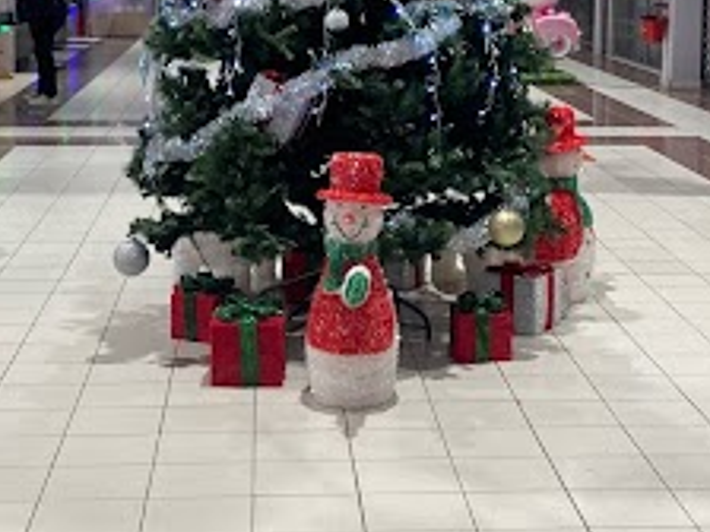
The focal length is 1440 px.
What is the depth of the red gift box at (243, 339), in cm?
469.1
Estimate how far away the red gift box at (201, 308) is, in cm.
507.0
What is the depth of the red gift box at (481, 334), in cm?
500.4
